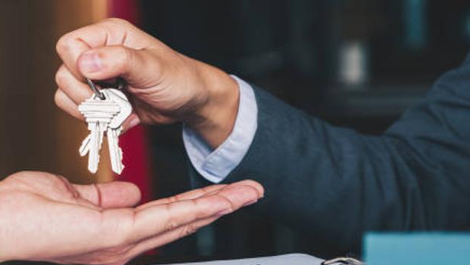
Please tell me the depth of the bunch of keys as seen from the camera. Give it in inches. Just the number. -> 33.4
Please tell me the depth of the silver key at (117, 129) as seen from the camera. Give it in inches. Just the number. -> 34.1
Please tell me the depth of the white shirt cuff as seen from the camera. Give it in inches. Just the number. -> 39.0
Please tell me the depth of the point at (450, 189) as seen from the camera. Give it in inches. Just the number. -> 42.0
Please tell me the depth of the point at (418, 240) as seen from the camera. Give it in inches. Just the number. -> 23.4
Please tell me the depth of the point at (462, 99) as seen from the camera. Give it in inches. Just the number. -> 43.2
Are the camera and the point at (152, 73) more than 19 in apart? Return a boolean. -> True
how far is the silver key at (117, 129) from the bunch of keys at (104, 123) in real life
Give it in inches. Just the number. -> 0.9
